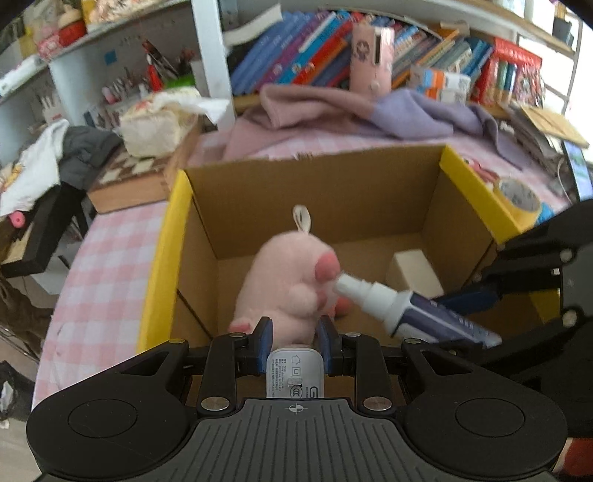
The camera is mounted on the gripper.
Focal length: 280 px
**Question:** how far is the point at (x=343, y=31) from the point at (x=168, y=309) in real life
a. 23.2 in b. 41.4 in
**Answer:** a

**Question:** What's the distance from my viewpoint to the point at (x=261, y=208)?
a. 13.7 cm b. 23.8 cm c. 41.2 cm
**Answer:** b

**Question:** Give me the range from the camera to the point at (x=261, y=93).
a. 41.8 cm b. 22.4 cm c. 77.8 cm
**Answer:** a

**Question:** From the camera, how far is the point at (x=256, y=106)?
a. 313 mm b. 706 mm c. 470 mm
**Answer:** c

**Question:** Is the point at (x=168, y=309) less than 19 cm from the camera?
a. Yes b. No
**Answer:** a

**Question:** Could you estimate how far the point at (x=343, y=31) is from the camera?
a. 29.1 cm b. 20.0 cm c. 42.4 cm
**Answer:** c

